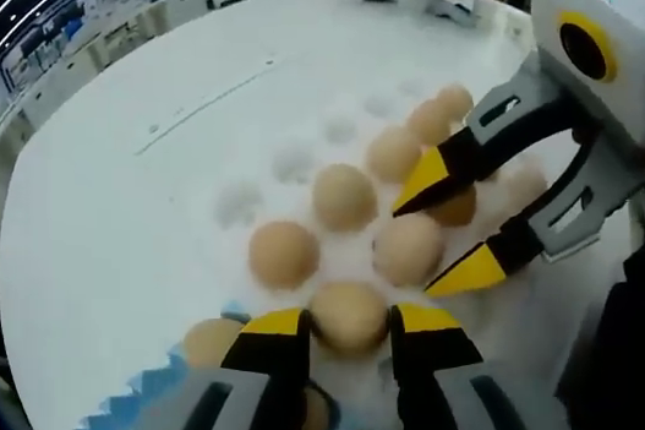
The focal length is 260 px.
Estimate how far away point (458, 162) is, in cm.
13.0
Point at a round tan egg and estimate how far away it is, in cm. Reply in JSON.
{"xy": [411, 243], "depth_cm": 13.6}
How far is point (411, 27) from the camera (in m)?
0.49
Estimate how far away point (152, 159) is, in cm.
24.2
